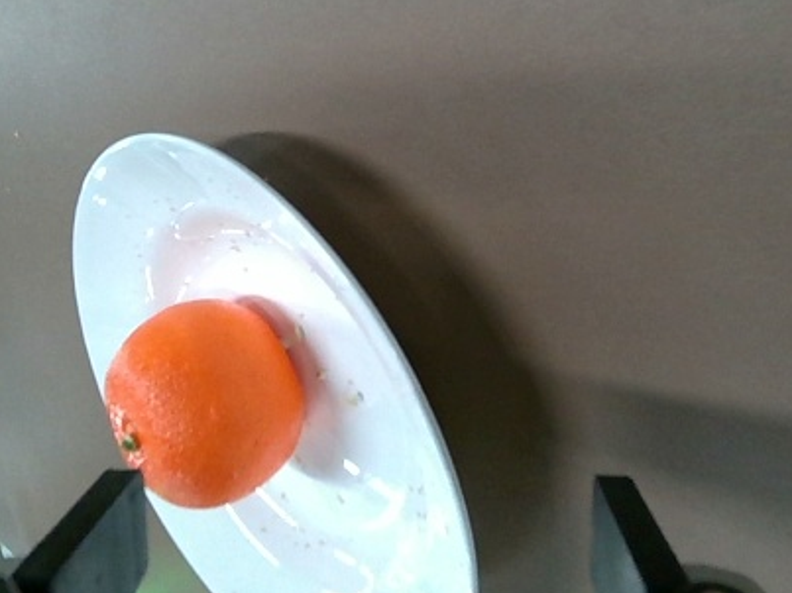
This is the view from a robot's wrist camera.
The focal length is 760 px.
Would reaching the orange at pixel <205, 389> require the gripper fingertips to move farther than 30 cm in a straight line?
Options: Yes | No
No
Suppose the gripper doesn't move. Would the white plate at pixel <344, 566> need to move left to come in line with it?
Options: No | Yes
No
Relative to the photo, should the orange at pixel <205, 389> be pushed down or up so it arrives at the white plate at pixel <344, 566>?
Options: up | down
down
